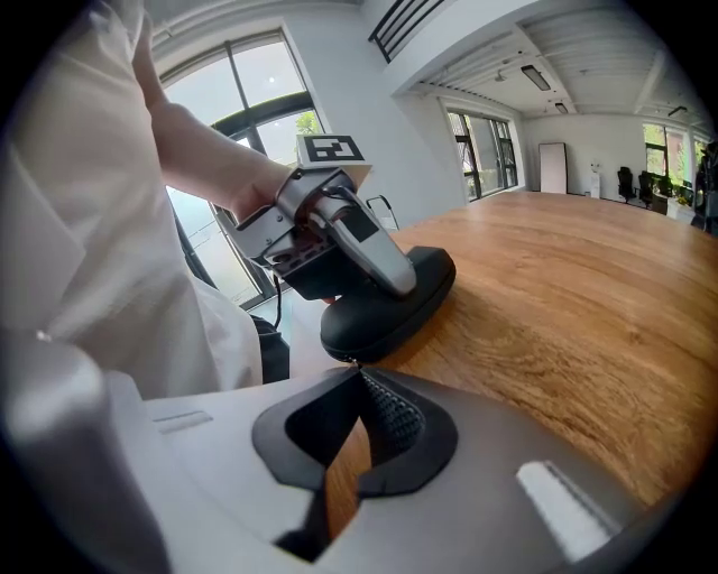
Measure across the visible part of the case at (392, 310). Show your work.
Real size: about 5.4 cm
Endpoints: (372, 280), (410, 336)
Size in pixels = sqrt((410 - 372)^2 + (336 - 280)^2) = 68 px
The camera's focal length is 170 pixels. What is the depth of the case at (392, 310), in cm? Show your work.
Distance from the camera = focal length * real size / size in pixels = 170 * 5.4 / 68 = 13.5 cm
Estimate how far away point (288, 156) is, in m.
1.963
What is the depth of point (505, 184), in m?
3.255
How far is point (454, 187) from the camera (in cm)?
256.5
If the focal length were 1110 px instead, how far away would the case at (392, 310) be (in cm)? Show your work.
Distance from the camera = focal length * real size / size in pixels = 1110 * 5.4 / 68 = 88.1 cm
